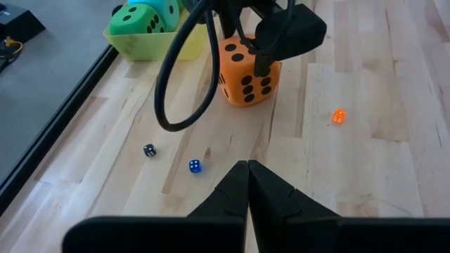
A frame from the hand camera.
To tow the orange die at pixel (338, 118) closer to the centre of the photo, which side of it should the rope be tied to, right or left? left
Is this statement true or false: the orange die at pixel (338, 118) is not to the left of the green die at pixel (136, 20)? true
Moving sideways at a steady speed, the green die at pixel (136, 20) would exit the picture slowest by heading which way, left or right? right
